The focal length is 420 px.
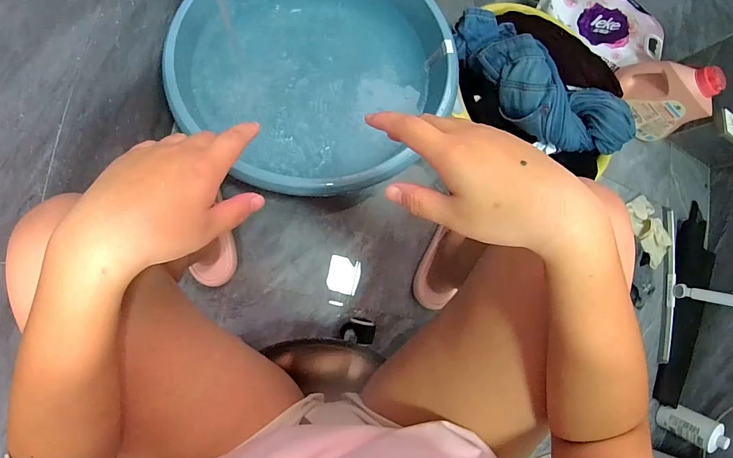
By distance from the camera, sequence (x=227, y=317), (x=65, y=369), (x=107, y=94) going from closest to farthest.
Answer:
(x=65, y=369) < (x=107, y=94) < (x=227, y=317)

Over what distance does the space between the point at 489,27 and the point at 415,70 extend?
16.8 cm

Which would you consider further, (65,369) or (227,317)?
(227,317)

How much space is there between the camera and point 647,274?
33.55 inches

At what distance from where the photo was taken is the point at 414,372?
1.391 ft

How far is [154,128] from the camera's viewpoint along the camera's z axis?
2.034 ft

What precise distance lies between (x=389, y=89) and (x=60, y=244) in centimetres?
63.0

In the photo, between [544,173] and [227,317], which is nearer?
[544,173]

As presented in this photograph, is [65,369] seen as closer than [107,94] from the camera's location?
Yes

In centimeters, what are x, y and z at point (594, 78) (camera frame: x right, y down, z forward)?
(42.4, -27.5, 65.1)

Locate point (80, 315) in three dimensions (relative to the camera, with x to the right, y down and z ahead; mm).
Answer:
(-156, 46, 190)

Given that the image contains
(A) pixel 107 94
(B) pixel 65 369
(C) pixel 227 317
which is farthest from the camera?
(C) pixel 227 317

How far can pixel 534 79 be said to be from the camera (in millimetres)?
608

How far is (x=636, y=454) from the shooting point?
0.826ft

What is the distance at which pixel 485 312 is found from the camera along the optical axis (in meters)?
0.365

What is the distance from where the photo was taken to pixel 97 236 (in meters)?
0.190

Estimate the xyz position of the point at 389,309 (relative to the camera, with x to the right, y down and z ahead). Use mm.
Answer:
(44, 146, 764)

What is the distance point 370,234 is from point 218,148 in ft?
1.730

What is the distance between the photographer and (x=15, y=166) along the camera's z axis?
290 mm

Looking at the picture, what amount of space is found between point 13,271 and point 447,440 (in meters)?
0.392

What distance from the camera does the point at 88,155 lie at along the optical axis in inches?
17.13

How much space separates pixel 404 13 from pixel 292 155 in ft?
1.210

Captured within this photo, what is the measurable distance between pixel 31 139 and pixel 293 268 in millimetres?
506
